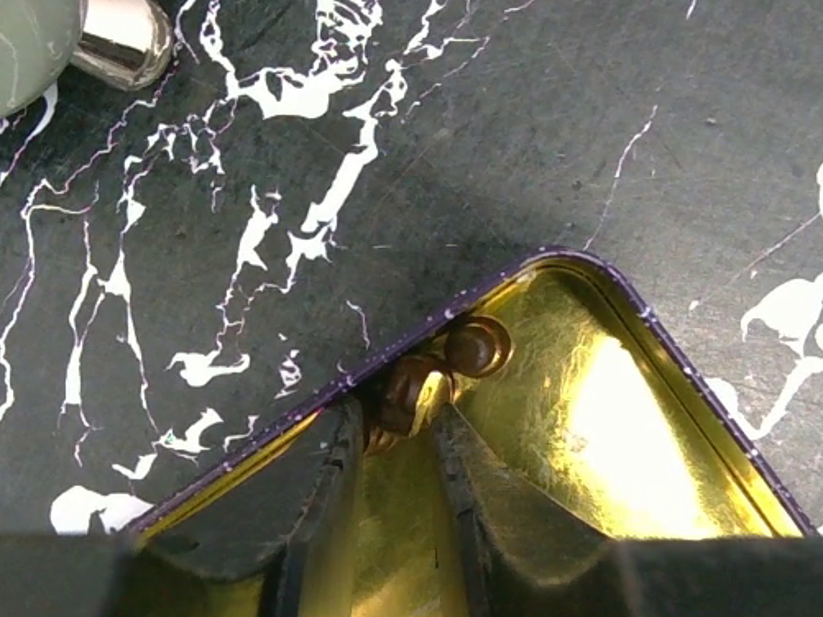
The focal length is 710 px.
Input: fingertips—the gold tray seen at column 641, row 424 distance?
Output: 6.3cm
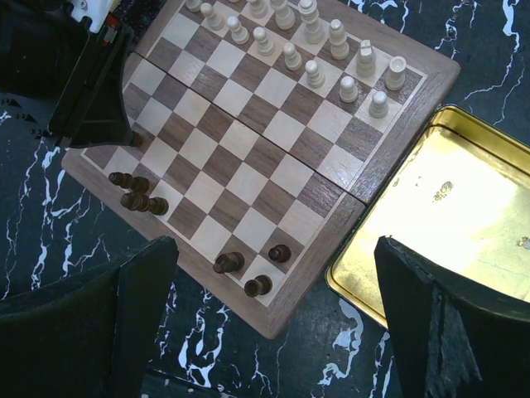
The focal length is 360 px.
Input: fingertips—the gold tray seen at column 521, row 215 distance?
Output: 24.6cm
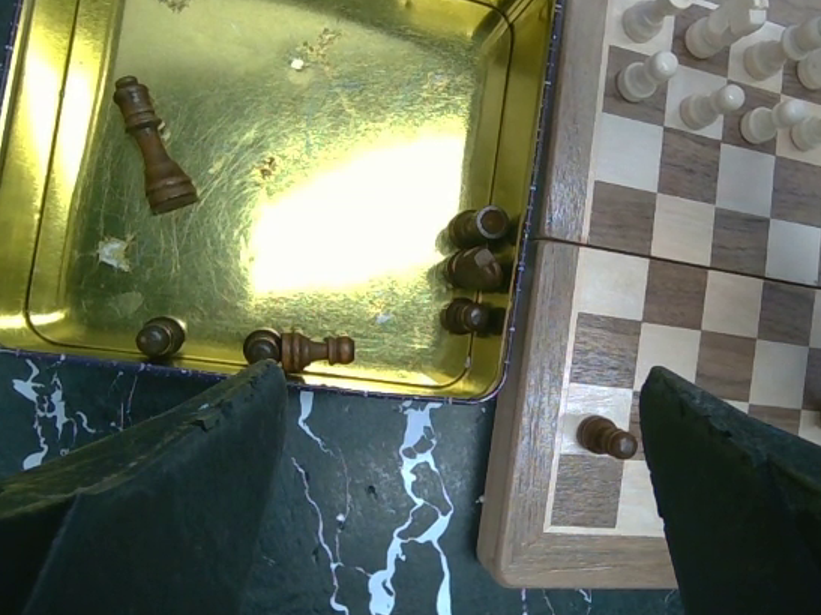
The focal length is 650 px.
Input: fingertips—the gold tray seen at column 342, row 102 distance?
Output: 16.0cm
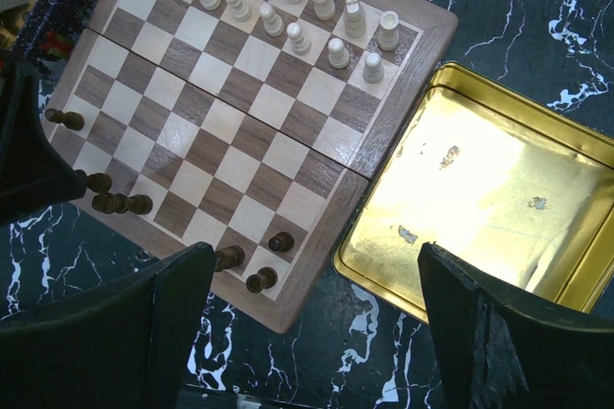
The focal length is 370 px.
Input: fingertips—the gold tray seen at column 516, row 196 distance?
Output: 21.1cm
